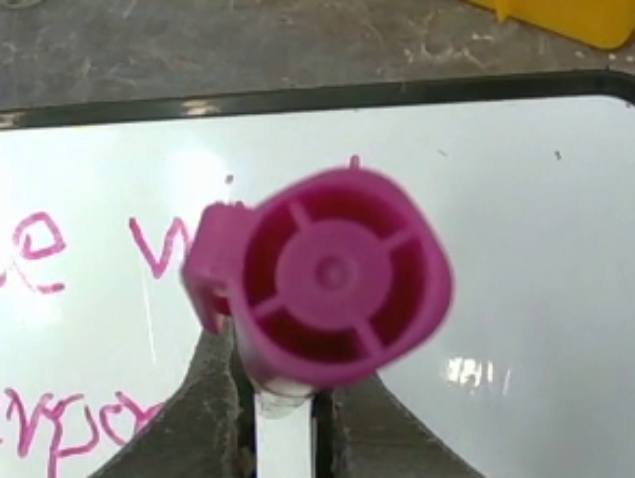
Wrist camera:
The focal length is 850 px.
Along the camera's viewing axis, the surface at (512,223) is 8 inches out.
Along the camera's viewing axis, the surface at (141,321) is 9 inches out.
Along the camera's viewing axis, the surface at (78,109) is 9 inches out.
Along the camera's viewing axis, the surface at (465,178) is 8 inches out.
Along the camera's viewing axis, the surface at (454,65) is 15 inches out.
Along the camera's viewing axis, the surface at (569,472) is 8 inches out.
